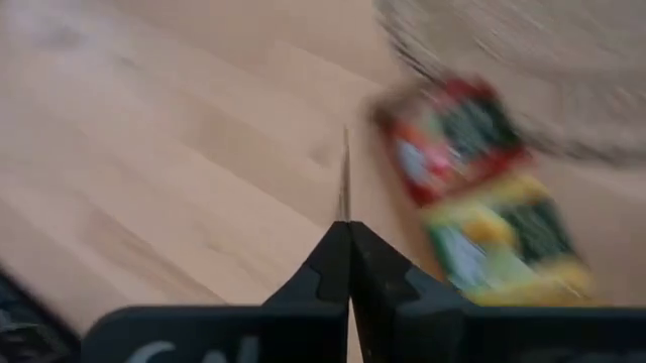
The distance between the camera and the spot at pixel (295, 230) comes out to 11.0 inches.
The distance between the camera and the spot at pixel (590, 250) comes out to 9.6 inches.
The distance between the camera and the spot at pixel (565, 262) comes out to 7.3 inches.
The distance between the camera and the spot at pixel (620, 32) comes out to 11.0 inches.
